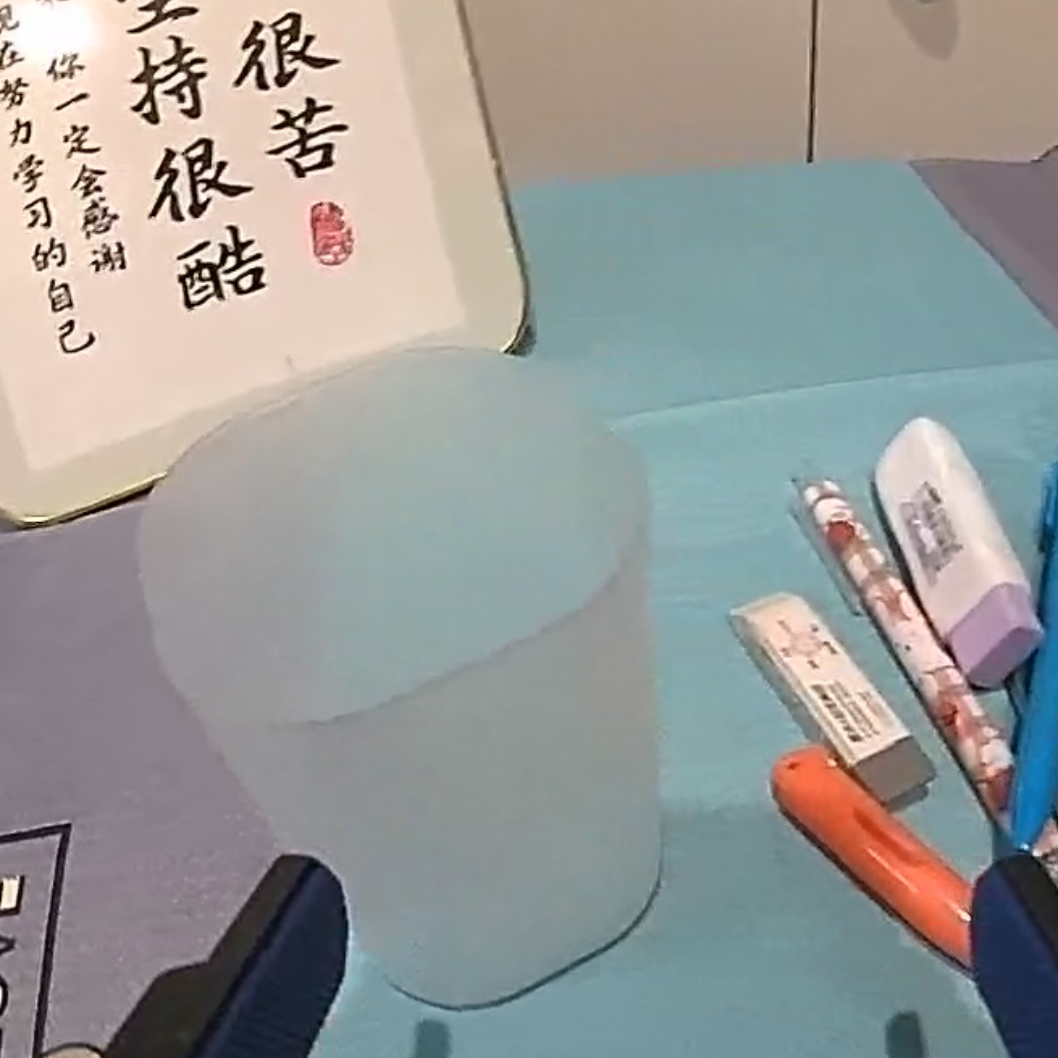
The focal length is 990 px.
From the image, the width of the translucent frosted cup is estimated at 6 cm.
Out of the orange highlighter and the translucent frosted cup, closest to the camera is the translucent frosted cup.
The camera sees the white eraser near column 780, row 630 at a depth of 22 cm.
